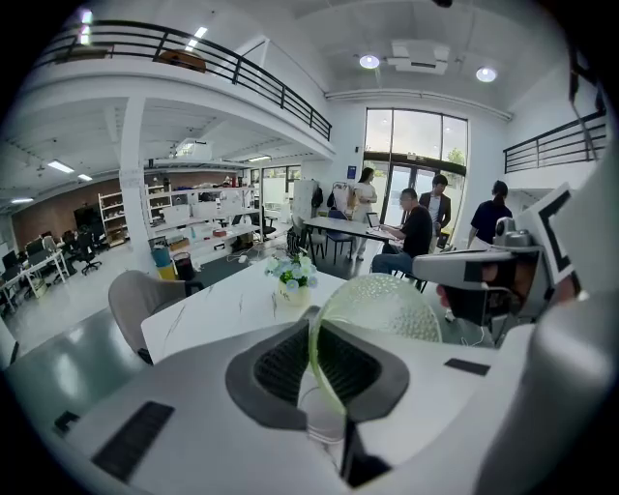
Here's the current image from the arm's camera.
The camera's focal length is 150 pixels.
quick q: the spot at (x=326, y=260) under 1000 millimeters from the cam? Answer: no
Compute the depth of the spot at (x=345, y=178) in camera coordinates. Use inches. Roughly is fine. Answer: 190 inches
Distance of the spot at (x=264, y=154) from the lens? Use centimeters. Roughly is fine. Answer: 502 centimeters
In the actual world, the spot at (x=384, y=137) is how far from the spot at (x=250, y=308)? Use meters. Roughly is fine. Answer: 5.91 meters
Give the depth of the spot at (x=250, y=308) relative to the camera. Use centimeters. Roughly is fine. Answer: 46 centimeters
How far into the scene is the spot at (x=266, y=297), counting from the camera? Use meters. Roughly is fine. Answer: 0.52 meters
